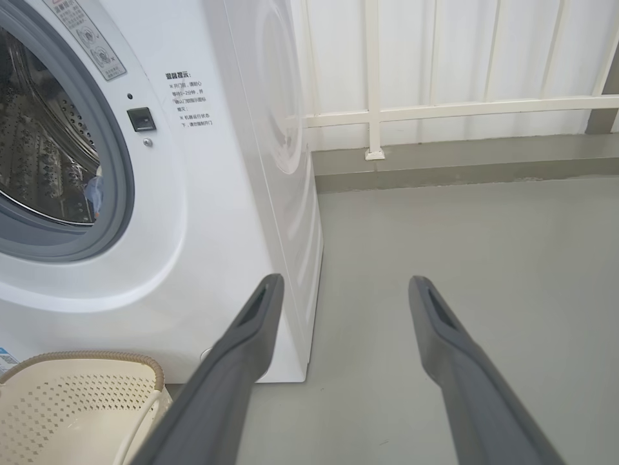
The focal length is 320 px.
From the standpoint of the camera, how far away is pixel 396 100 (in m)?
1.083

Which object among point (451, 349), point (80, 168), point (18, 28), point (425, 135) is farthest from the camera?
point (425, 135)

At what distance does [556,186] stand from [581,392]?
30.19 inches

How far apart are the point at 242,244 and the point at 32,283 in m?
0.335

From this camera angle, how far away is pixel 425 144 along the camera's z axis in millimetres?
1226

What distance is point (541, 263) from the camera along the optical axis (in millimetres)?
695

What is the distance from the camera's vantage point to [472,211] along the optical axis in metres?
0.927

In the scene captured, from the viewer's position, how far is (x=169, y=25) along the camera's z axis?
0.254m

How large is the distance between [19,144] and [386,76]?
96.9 cm

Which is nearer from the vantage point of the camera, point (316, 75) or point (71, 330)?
point (71, 330)

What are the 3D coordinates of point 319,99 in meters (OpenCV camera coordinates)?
(0.038, -0.461, 1.098)

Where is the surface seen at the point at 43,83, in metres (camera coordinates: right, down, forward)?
(-0.484, -0.271, 0.598)

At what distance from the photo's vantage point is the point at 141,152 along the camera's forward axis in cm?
33.8

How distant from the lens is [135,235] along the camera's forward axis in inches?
15.92

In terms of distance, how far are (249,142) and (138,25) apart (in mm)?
128

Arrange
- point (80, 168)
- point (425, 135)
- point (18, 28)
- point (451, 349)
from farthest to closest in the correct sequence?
point (425, 135) → point (80, 168) → point (18, 28) → point (451, 349)

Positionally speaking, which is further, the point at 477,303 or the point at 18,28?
the point at 477,303

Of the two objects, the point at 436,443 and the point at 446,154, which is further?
the point at 446,154

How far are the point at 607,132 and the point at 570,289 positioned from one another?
0.911 meters

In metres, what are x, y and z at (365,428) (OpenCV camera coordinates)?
(0.085, 0.294, 0.470)

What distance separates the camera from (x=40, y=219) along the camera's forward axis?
1.596ft

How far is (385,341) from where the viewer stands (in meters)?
0.593

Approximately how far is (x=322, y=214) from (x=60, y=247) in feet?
2.314
